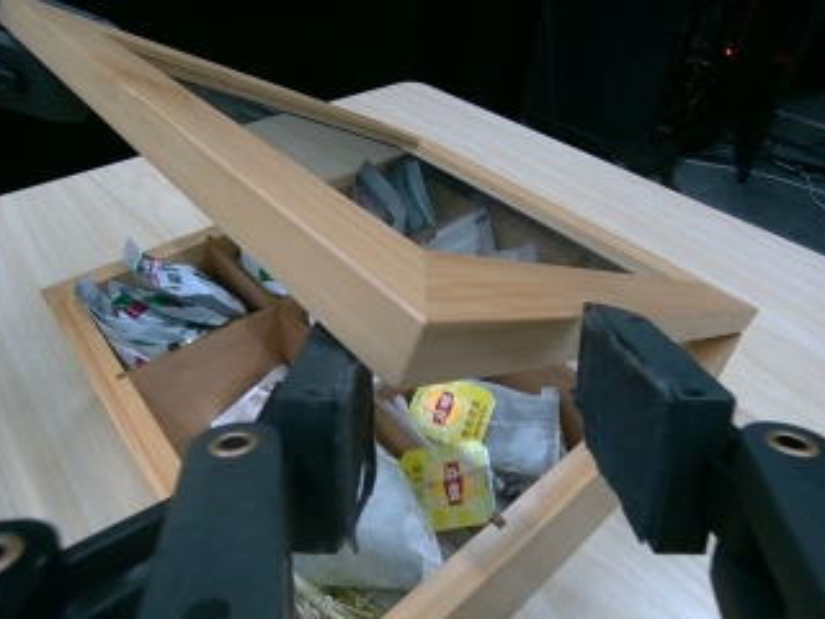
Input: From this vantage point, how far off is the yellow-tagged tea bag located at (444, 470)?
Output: 19 centimetres.
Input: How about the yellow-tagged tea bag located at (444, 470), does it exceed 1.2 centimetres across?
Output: Yes.
